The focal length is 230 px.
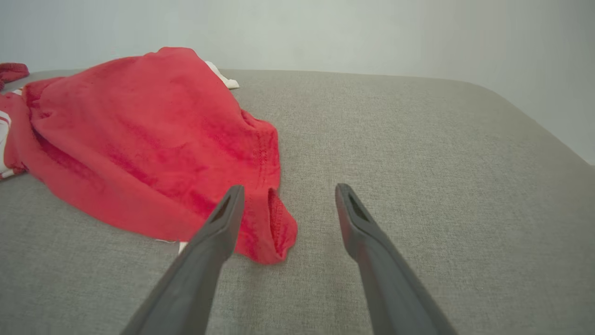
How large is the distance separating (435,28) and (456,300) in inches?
23.03

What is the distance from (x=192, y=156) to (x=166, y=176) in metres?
0.026

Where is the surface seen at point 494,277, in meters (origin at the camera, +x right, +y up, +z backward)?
(0.126, -0.071, -0.137)

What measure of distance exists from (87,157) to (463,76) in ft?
2.362

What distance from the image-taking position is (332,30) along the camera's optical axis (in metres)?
0.543

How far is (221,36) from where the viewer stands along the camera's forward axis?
1.885 feet

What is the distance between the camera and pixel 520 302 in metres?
0.124

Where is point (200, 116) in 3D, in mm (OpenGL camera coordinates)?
(-94, 49, -225)

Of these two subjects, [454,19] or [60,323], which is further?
[454,19]

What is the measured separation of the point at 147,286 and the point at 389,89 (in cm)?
37.7

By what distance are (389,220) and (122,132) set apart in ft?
0.818

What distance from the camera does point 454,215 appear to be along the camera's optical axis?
0.173 metres

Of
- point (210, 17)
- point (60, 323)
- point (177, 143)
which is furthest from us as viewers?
point (210, 17)

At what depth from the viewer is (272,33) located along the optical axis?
1.838ft

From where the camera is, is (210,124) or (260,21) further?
(260,21)

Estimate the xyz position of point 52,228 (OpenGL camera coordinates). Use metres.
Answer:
(-0.192, -0.047, -0.167)

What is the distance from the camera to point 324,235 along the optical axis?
0.533 feet

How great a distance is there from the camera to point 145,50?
60.4cm

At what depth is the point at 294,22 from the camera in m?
0.542

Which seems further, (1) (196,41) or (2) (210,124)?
(1) (196,41)

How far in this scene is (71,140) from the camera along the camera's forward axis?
0.206 metres

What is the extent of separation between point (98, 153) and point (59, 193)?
4.4 centimetres

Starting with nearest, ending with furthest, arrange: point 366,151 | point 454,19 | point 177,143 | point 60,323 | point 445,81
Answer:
point 60,323
point 177,143
point 366,151
point 445,81
point 454,19
